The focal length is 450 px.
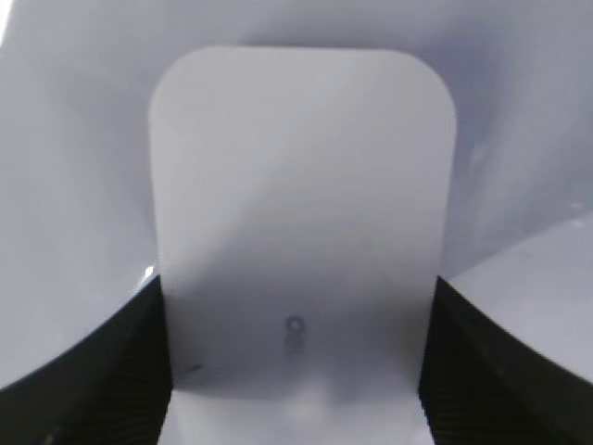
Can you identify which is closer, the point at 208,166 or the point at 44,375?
the point at 44,375

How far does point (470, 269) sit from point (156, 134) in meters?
0.103

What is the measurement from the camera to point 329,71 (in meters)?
0.090

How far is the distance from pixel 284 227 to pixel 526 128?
0.074 m

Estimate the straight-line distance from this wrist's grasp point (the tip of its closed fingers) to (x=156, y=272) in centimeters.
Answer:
5.9

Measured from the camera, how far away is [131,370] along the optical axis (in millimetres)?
84

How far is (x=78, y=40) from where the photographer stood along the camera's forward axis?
0.125 m

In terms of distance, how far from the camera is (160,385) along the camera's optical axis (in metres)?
0.101

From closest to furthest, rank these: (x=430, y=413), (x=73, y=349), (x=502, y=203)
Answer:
(x=73, y=349)
(x=430, y=413)
(x=502, y=203)

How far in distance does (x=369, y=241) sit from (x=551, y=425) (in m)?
0.047

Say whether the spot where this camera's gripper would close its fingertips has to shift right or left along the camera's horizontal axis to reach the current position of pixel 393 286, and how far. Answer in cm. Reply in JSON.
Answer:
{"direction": "right", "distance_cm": 2.2}

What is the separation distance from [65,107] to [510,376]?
0.431 feet

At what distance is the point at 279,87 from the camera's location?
9.0 cm

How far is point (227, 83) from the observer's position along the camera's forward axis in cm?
9.1

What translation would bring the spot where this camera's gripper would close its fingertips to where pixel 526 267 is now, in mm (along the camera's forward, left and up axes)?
(20, -71, 6)

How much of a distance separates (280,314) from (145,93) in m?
0.073

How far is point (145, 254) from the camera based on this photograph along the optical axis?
15.4 centimetres

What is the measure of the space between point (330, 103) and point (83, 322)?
133 mm

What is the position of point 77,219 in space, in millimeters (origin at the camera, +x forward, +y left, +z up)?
(150, 73, -4)

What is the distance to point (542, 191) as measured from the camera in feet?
0.427

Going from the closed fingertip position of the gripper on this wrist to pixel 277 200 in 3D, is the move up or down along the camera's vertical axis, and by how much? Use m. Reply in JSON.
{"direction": "up", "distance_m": 0.026}

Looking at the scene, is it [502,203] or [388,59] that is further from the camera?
[502,203]

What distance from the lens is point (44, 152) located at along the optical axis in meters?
0.141

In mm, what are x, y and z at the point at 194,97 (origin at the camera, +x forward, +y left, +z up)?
(91, 21, 22)

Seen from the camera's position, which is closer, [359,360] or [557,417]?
[557,417]

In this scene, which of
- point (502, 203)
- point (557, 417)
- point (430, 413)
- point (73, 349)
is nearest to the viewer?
point (557, 417)

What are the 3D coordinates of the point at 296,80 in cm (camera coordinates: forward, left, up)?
(9.0, 0.1, 2.5)
